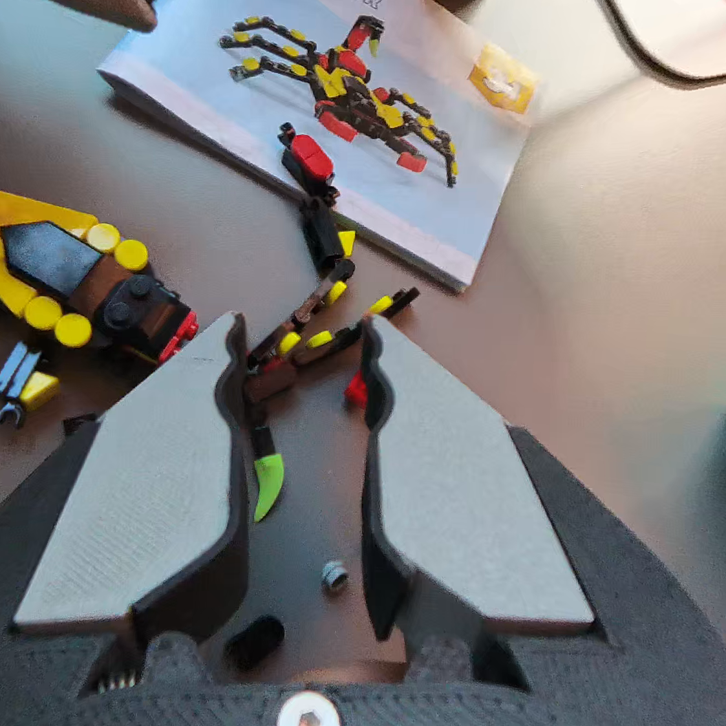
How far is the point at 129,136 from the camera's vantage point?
15.5 cm

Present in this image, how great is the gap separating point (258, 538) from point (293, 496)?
1.4cm

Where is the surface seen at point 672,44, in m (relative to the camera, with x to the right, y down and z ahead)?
(0.133, -0.140, 0.248)

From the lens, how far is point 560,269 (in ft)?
0.653

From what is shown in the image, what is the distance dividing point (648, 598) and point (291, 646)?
95mm

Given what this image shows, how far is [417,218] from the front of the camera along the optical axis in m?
0.179

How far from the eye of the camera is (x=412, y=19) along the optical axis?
20.0 centimetres

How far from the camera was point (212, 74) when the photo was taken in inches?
6.49

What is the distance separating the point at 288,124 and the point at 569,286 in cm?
11.4

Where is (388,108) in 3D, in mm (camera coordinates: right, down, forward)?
(7, -91, 189)

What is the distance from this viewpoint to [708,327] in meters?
0.215

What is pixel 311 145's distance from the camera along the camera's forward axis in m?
0.161

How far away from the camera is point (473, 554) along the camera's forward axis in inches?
2.88

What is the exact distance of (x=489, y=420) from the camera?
0.324 feet

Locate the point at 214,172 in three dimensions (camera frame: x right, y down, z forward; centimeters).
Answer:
(-4.9, -6.1, 16.2)
